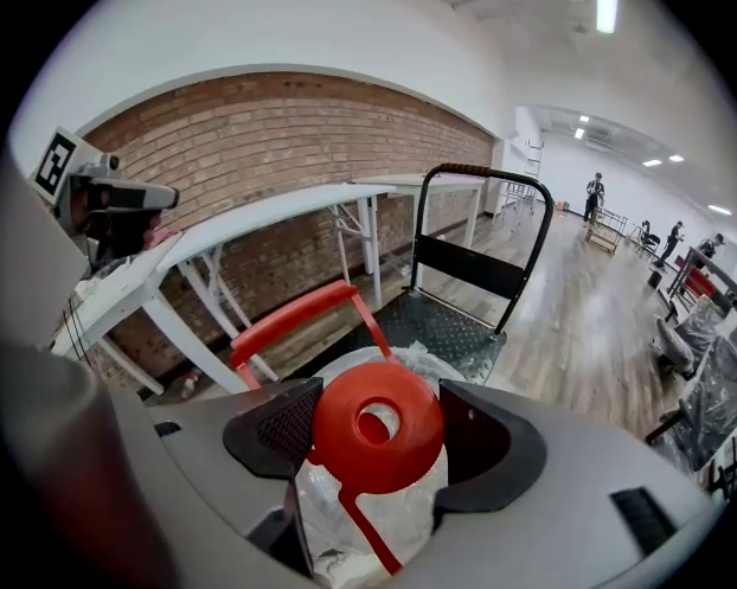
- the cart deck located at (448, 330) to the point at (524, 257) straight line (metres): 1.69
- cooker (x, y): not in this picture
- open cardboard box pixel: open cardboard box not visible
